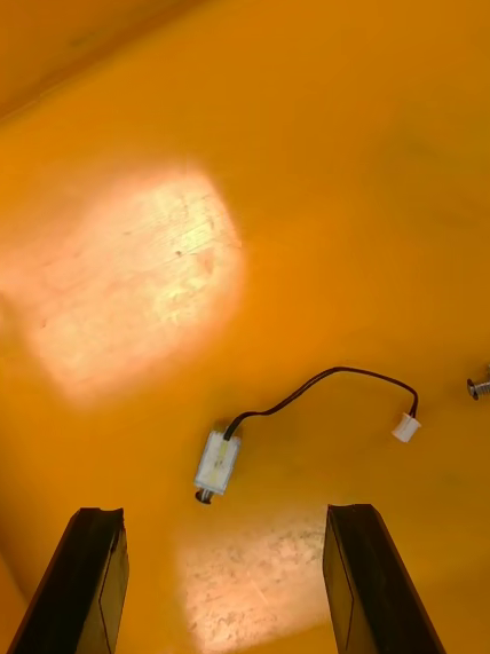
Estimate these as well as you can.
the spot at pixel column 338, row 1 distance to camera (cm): 13
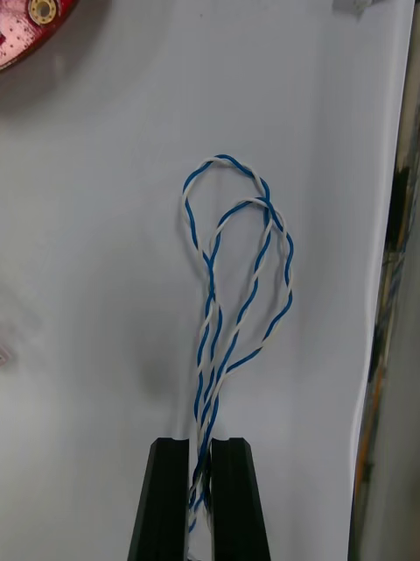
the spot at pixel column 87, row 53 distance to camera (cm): 9
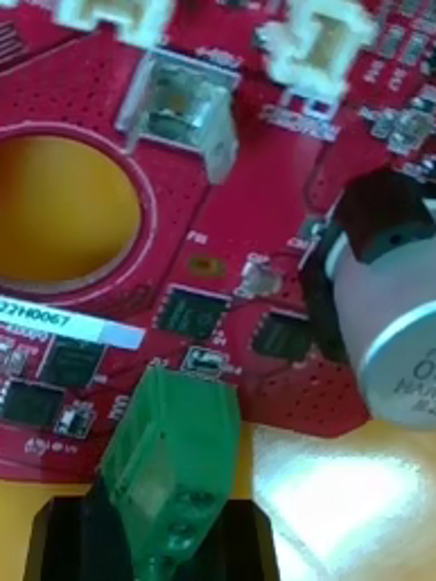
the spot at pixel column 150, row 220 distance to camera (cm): 9
